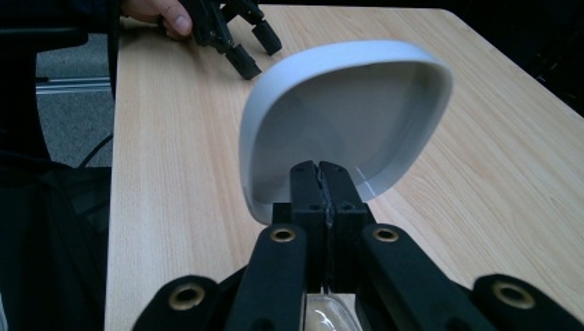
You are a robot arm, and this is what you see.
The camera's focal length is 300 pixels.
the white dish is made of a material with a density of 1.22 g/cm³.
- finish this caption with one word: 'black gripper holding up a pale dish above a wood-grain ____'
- table
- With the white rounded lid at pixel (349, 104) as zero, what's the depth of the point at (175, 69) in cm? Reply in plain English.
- The extra depth of the point at (175, 69) over the white rounded lid at pixel (349, 104) is 25.9 centimeters.
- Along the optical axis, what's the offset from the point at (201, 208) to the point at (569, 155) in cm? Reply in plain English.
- The difference in camera distance, the point at (569, 155) minus the point at (201, 208), is 12.3 centimeters.
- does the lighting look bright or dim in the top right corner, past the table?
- pretty dim, almost black
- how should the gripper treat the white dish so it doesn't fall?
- keep a firm grip on its edge
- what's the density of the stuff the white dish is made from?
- it's 1.22 g/cm³.
